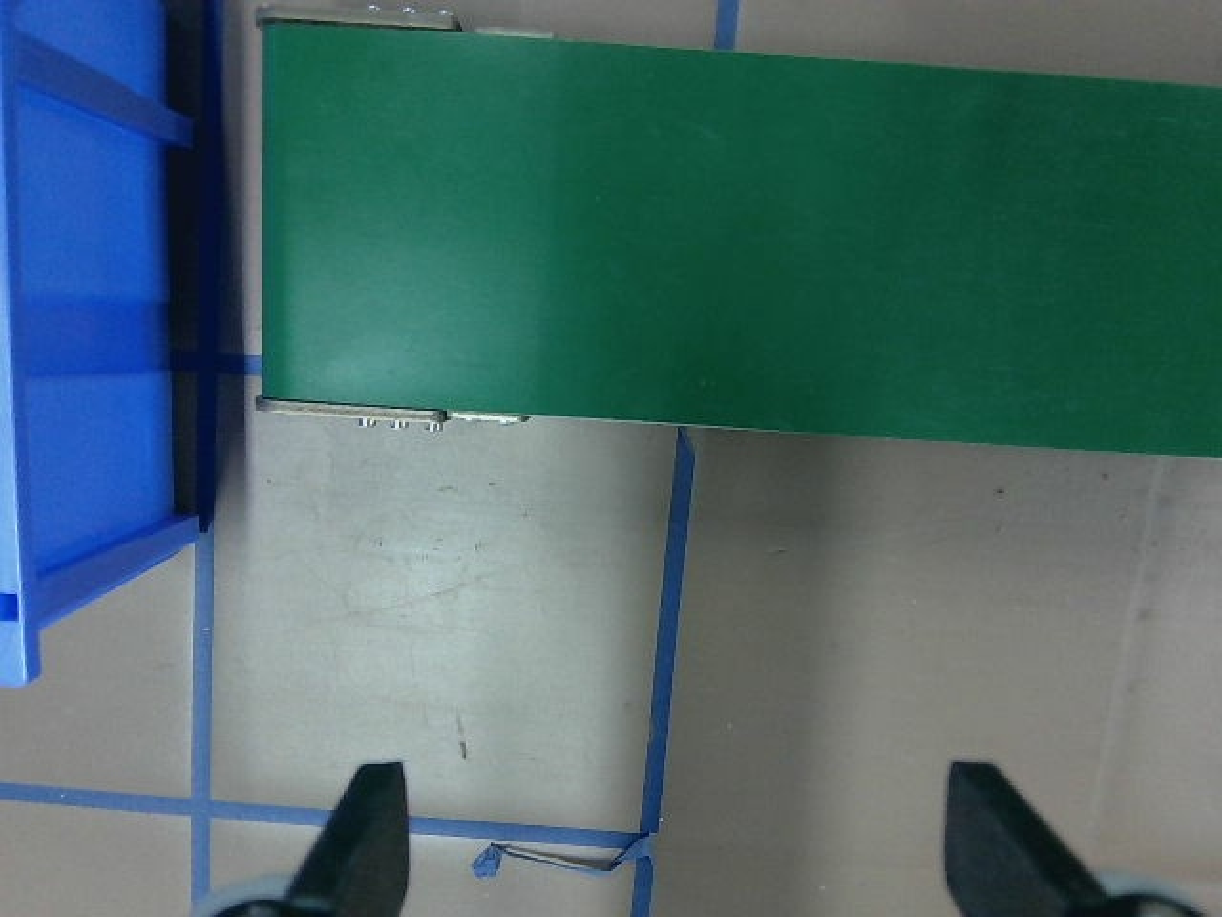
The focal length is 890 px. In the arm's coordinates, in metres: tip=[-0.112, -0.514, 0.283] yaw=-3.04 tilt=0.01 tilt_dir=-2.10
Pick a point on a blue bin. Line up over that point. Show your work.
Blue bin: at (86, 467)
Where the gripper would land: (640, 516)
Gap right in the image ≈ -0.229 m
Gap up in the image ≈ 0.038 m
Image right, in the arm's axes = (cos(yaw), sin(yaw)) = (cos(-3.04), sin(-3.04)) = (-0.995, -0.101)
Image up, in the arm's axes = (-sin(yaw), cos(yaw)) = (0.101, -0.995)
Move = gap right × image right + gap up × image up = -0.229 × (-0.995, -0.101) + 0.038 × (0.101, -0.995) = (0.232, -0.015) m
Goal = tip + move = (-0.112, -0.514) + (0.232, -0.015) = (0.120, -0.529) m
Distance to move = √(0.232² + (-0.015)²) = 0.232 m
Already lined up (within 0.02 m)? 0.232 ≥ 0.02, so no
